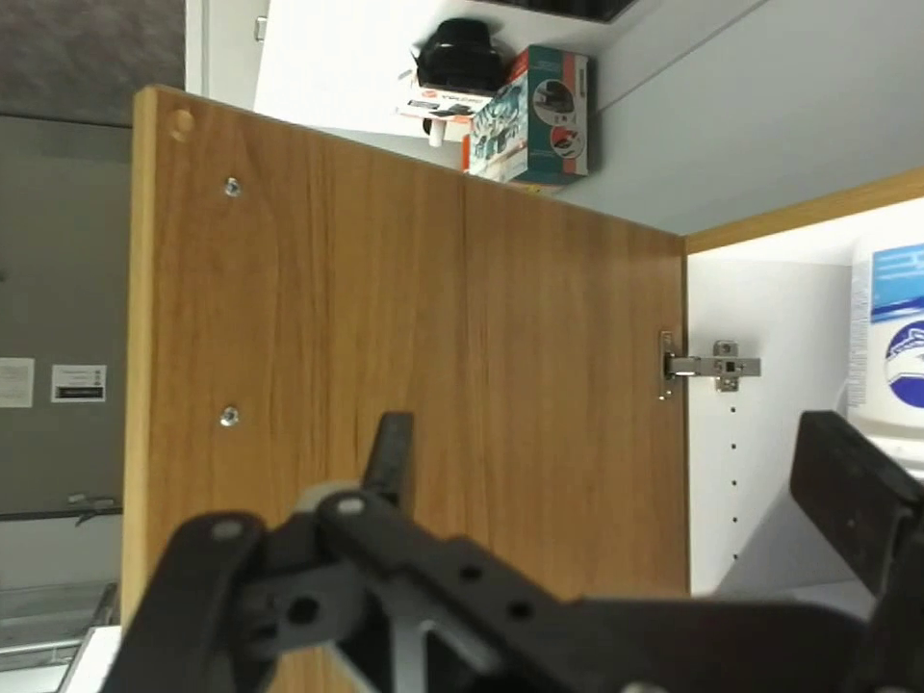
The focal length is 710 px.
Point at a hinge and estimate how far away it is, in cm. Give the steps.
Location: (722, 367)
Edges: (661, 365), (760, 365)
Span in the image = 760 - 661 = 99 px
True span: about 7.6 cm
Distance from the camera = focal length * true span / span in the image = 710 * 7.6 / 99 = 54.5 cm
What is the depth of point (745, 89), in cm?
102.5
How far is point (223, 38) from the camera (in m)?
1.803
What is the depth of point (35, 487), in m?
3.963
